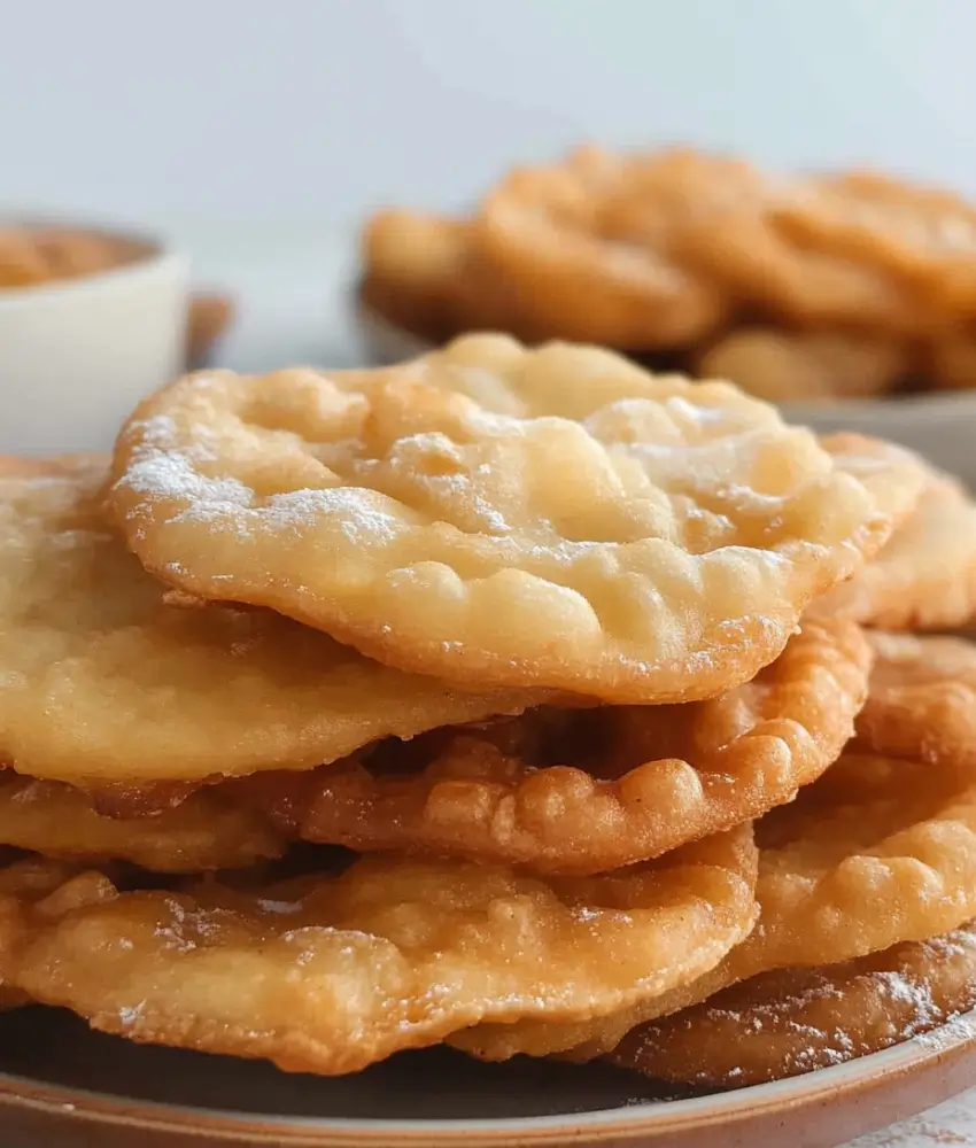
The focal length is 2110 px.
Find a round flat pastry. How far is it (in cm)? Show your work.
Pixel: (510, 513)
Opposite edges: (114, 485), (883, 542)
Size in pixels = sqrt((883 - 114)**2 + (542 - 485)**2) = 771 px
Real size ~ 11.5 cm
Distance = focal length * real size / size in pixels = 2110 * 11.5 / 771 = 31.5 cm
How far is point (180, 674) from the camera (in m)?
0.303
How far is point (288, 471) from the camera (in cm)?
31.8
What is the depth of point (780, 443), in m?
0.338
